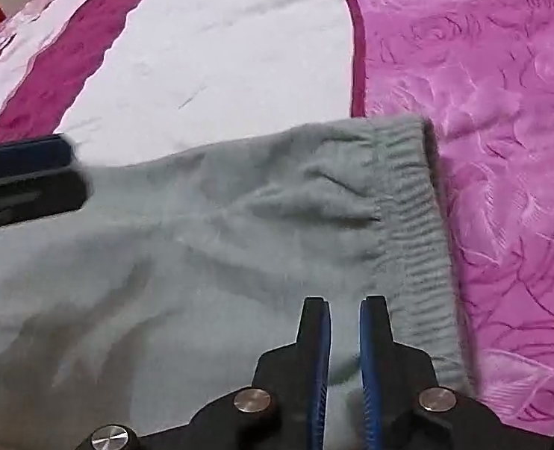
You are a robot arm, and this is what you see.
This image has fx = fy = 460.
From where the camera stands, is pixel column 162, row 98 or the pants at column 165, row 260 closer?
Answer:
the pants at column 165, row 260
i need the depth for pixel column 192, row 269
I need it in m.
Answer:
about 0.213m
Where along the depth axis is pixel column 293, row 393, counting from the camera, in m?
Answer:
about 0.082m
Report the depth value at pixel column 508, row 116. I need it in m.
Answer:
about 0.199m
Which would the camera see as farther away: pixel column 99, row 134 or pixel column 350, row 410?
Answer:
pixel column 99, row 134
